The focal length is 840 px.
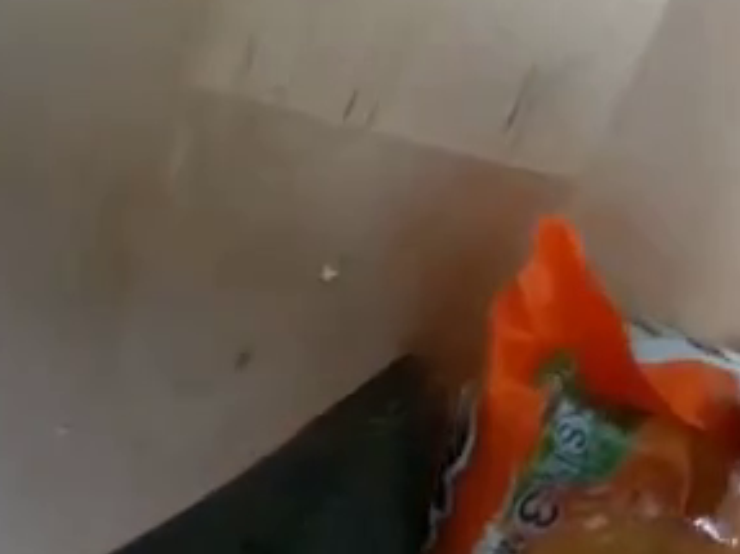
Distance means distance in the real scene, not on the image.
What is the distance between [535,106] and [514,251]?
0.019 m

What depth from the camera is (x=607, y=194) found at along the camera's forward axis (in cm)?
10.0

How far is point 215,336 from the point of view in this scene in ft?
0.317

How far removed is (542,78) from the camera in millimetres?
89

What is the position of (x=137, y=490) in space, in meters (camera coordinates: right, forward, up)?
(-0.027, 0.106, -0.026)

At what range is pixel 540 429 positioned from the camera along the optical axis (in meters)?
0.092

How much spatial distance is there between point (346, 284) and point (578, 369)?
0.093 ft

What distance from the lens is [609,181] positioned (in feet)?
0.324

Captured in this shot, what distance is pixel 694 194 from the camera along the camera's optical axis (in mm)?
103

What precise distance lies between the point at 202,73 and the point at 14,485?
0.172 feet

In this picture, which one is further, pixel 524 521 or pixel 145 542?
pixel 524 521

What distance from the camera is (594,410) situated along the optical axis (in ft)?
0.307

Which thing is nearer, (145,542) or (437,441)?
(145,542)

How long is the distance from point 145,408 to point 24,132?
3.5 cm

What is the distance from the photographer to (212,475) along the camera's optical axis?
0.353ft

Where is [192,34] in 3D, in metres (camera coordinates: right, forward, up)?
(-0.016, 0.078, 0.022)

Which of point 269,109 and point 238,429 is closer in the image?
point 269,109

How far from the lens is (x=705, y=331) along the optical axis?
0.117 metres

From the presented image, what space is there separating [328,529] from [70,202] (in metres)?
0.040

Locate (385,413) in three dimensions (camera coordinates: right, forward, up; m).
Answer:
(0.002, 0.087, -0.014)
